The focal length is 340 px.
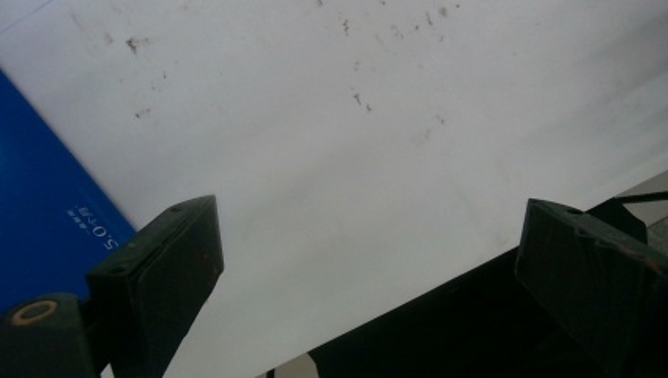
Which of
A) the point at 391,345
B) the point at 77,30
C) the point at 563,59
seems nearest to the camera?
the point at 77,30

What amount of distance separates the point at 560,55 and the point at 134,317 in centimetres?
30.6

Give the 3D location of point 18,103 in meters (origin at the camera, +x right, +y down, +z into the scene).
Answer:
(-0.204, -0.056, 0.219)

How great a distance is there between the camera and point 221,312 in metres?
0.287

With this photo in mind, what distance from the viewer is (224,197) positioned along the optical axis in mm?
256

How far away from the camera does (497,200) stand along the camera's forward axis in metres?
0.283

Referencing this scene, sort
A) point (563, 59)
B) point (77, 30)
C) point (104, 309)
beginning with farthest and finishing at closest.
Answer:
point (563, 59)
point (77, 30)
point (104, 309)

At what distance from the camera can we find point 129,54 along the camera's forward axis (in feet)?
0.729

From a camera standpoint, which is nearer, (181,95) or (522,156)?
(181,95)

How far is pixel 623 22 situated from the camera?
9.85 inches

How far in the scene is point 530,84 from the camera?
0.257 metres

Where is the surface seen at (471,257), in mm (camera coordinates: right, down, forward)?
(119, 59, 297)

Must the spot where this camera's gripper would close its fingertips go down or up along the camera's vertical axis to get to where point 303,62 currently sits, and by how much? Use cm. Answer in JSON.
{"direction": "up", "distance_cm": 9.5}

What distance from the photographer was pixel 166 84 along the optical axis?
9.02 inches

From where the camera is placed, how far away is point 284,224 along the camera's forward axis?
0.268 metres

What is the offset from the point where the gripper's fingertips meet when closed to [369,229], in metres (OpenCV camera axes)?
(0.018, 0.024, 0.163)

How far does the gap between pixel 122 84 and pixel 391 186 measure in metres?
0.203

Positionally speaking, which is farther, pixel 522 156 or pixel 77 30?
pixel 522 156

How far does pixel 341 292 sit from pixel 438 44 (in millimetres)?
208

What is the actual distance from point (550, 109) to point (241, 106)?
23.5 cm

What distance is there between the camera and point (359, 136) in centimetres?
25.4

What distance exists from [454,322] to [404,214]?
0.212 metres

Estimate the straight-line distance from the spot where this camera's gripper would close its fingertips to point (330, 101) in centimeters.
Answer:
14.9

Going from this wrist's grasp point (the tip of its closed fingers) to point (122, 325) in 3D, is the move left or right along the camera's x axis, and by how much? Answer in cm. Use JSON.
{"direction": "left", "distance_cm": 4.8}

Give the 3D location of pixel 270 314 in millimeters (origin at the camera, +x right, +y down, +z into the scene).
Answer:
(-55, 106, 292)

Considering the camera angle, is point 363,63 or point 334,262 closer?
point 363,63

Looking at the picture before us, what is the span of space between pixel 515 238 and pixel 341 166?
169mm
